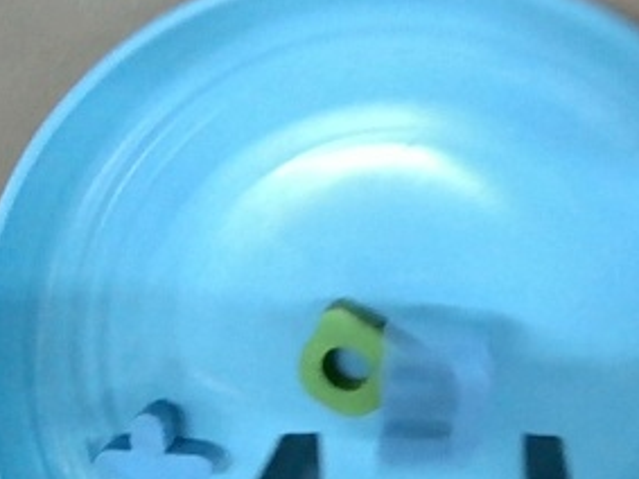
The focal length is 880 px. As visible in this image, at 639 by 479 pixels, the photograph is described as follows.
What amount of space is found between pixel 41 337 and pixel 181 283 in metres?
0.035

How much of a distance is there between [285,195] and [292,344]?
37 mm

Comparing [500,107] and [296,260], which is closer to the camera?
[500,107]

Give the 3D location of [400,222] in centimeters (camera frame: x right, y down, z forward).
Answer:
(1.9, -0.4, 20.5)

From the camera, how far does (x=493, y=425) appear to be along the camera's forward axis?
0.210 m

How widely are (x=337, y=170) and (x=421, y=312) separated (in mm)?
39

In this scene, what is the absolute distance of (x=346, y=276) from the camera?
0.212m

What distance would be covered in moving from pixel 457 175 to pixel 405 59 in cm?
2.9

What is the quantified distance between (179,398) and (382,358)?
56 millimetres

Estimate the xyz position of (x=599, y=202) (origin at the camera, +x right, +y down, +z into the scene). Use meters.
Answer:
(0.063, -0.008, 0.191)

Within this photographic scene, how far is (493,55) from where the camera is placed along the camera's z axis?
18.4 cm

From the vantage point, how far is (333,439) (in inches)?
8.81

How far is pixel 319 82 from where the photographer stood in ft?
0.649

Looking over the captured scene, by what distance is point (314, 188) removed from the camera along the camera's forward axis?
8.23 inches

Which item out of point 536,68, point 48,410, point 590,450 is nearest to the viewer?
point 536,68

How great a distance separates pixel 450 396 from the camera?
20.9 centimetres

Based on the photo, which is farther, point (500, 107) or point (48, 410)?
point (48, 410)

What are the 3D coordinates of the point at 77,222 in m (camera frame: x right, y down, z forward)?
(-0.055, -0.004, 0.216)

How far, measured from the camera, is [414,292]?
20.8cm

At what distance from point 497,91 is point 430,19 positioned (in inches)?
0.86

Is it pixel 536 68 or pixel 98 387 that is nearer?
pixel 536 68

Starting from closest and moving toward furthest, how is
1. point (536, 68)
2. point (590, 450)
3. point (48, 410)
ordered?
point (536, 68) < point (590, 450) < point (48, 410)

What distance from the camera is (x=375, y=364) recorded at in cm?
20.9
